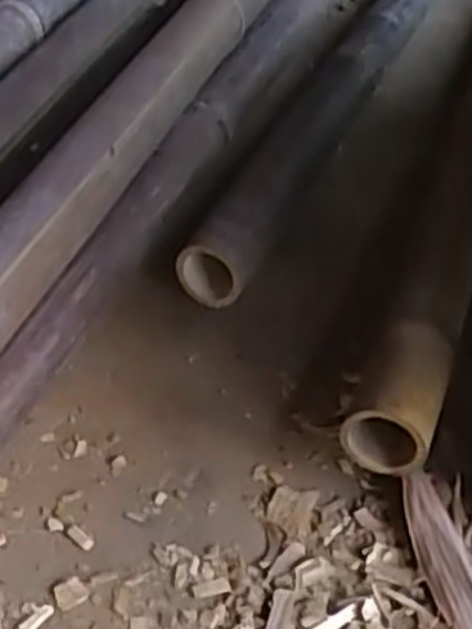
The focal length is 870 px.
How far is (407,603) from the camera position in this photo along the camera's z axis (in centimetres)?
57.4

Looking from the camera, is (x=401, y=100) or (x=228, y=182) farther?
(x=401, y=100)

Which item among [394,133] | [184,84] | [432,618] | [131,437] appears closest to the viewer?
[432,618]

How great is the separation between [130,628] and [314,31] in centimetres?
65.7

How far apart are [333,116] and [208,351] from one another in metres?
0.28

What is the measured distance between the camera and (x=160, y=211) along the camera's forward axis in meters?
0.75

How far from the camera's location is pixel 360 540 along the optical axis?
61.0 centimetres

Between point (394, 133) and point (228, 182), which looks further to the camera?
point (394, 133)

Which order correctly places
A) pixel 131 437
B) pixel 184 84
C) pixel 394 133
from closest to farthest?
pixel 131 437, pixel 184 84, pixel 394 133

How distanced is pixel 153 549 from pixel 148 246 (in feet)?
0.88

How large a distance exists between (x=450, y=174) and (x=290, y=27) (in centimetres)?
23.5

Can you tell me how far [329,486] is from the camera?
63.9cm

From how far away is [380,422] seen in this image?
583 mm

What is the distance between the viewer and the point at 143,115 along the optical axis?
0.73m

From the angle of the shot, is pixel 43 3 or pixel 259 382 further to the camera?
pixel 43 3

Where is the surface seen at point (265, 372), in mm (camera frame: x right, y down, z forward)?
(23, 47, 703)

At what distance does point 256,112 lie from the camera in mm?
853

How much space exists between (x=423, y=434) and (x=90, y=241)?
28.7 cm

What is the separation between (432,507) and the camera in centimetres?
61.8

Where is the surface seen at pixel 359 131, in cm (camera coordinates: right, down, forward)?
(11.5, -17.1, 85.8)

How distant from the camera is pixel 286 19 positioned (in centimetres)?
92.1

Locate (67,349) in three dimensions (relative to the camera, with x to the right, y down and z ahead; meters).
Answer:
(-0.126, 0.026, 0.638)

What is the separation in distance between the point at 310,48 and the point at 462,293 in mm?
372
